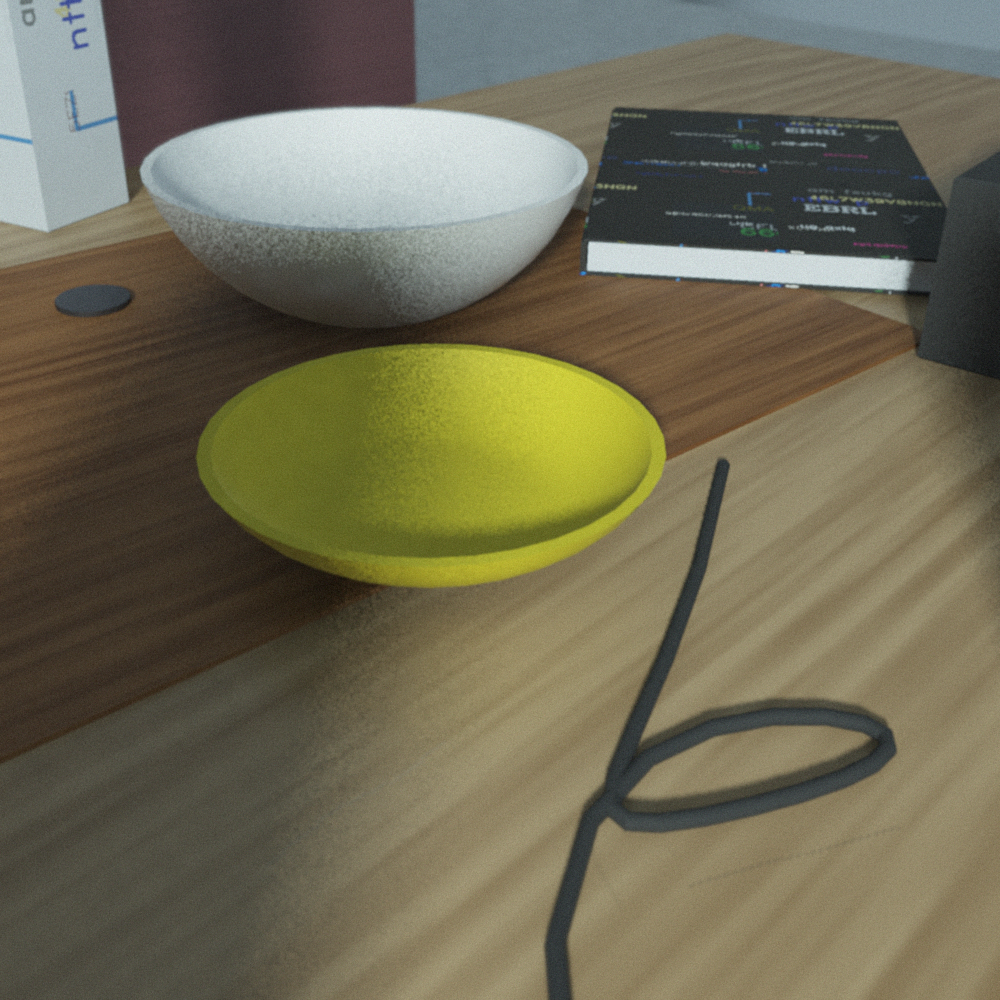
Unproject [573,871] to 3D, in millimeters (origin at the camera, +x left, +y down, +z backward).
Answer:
(-11, 57, -188)

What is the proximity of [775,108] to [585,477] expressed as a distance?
41.2 centimetres

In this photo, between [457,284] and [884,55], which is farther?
[884,55]

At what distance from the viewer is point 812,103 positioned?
0.64 metres

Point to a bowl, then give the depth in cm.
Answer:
[431,462], 29.3 cm

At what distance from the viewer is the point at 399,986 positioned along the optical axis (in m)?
0.17

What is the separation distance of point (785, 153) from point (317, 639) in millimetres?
344

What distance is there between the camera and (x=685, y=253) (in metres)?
0.41

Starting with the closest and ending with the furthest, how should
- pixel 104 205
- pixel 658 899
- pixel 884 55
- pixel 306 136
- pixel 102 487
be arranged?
pixel 658 899 → pixel 102 487 → pixel 306 136 → pixel 104 205 → pixel 884 55

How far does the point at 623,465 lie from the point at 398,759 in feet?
0.30

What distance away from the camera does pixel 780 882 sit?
19.1cm

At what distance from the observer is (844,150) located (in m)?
0.51

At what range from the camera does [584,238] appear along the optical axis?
0.41 metres

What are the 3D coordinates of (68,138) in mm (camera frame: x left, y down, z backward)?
(155, -130, -442)

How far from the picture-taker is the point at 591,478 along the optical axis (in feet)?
0.92

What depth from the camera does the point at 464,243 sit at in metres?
0.33

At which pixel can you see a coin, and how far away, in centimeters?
(92, 300), 38.2 centimeters

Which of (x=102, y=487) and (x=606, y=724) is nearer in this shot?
(x=606, y=724)

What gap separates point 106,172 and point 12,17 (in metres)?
0.07
